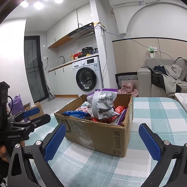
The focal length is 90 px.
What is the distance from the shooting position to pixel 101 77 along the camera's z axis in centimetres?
172.4

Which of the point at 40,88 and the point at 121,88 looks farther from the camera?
the point at 40,88

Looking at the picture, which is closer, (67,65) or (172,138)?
(172,138)

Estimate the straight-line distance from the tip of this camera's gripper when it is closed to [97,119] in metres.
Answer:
0.093

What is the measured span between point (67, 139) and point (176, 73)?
1.747m

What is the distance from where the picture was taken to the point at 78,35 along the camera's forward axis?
2.139 m

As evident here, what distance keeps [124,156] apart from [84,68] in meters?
1.784

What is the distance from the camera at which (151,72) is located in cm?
118.4

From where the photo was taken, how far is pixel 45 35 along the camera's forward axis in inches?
93.57

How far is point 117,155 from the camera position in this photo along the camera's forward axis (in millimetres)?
177

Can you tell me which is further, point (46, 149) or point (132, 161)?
point (132, 161)

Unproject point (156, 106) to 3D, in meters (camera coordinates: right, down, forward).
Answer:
(0.314, 0.063, 0.354)

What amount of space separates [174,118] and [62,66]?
2.587m

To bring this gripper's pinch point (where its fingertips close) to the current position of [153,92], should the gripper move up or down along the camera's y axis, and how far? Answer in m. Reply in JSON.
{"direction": "up", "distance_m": 0.074}

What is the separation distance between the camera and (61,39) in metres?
2.297

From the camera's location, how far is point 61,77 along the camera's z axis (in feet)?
8.248

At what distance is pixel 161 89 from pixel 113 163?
1.269 m

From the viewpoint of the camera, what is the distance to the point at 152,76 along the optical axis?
107.0cm

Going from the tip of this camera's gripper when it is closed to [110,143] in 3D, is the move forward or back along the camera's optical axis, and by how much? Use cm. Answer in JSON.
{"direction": "forward", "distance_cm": 4.3}

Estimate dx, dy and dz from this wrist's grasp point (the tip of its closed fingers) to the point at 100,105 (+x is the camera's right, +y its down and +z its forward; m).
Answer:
(0.003, -0.017, 0.078)

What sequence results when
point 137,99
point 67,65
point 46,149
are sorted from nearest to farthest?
1. point 46,149
2. point 137,99
3. point 67,65

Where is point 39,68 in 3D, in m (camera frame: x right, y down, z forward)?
(-1.834, -0.865, 2.498)

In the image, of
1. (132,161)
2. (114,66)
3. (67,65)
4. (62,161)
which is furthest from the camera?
(67,65)

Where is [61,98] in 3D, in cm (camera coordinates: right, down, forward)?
(-104.9, 15.0, 277.4)

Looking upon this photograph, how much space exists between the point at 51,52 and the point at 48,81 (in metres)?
1.082

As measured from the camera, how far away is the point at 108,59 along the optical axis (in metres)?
1.642

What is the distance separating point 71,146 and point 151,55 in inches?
86.39
